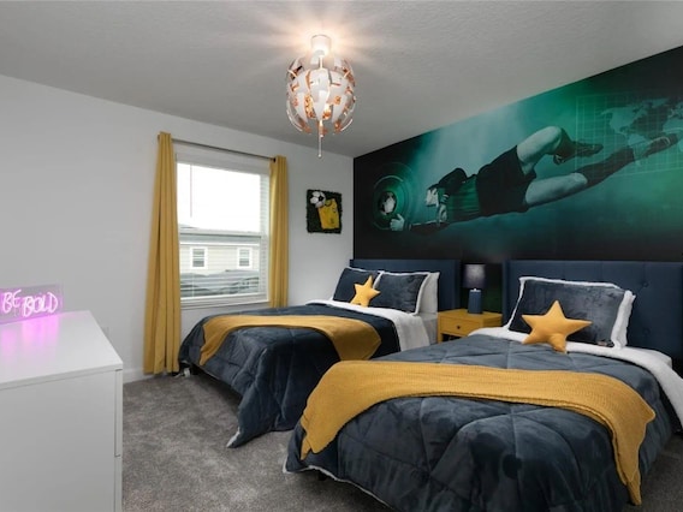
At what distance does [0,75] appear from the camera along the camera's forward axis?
285 centimetres

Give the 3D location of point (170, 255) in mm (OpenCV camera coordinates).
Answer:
(-1587, -5, 3501)

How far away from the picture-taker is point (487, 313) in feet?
11.3

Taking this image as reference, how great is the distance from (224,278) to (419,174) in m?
2.40

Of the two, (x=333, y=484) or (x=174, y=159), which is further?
(x=174, y=159)

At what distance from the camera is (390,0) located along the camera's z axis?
6.51 feet

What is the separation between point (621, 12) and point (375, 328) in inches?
98.8

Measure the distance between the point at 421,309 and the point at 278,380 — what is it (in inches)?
68.9

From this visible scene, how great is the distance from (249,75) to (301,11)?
0.88 m

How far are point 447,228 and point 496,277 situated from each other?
0.71 metres

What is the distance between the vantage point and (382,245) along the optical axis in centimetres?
461

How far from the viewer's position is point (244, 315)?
336 centimetres

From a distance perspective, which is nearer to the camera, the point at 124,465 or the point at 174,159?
the point at 124,465

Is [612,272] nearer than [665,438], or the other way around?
[665,438]

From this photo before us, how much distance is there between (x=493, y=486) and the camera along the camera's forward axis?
1.18m

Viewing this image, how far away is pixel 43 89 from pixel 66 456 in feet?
10.4

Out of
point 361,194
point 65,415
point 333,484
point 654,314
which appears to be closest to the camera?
point 65,415

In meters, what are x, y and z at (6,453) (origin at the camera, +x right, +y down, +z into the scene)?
(-0.85, 0.50, 0.96)

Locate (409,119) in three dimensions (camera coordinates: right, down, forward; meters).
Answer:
(0.67, -1.34, 3.69)

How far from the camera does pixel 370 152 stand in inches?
188

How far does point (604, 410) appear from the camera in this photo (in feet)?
4.66

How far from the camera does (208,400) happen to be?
115 inches

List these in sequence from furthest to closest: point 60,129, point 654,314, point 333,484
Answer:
1. point 60,129
2. point 654,314
3. point 333,484
